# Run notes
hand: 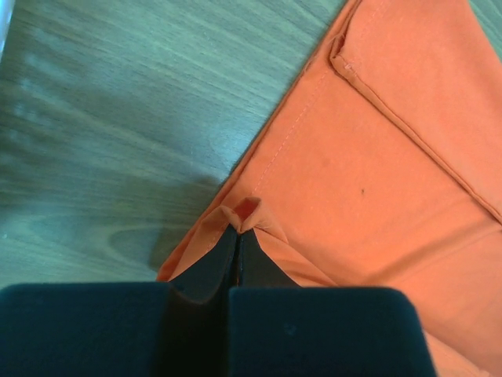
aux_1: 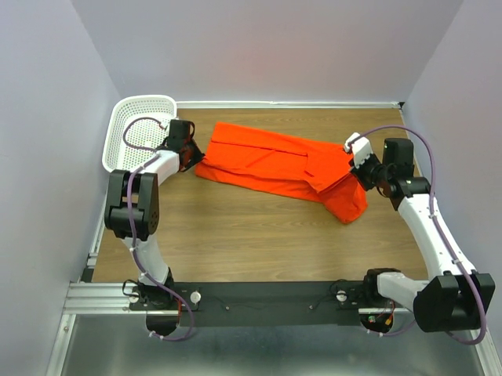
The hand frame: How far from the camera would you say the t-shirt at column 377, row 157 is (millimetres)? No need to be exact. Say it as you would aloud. Two hundred fourteen millimetres.
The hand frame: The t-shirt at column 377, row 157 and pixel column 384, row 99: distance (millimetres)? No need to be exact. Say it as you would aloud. Thirty-nine millimetres.
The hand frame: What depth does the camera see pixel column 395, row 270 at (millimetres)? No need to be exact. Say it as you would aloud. Two hundred forty-eight millimetres.
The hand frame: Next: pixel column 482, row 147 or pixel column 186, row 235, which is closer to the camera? Pixel column 186, row 235.
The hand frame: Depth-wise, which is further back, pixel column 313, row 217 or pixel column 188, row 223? Pixel column 313, row 217.
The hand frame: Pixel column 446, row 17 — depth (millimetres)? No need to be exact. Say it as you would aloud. Two hundred four millimetres.
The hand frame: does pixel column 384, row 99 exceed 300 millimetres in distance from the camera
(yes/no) No.
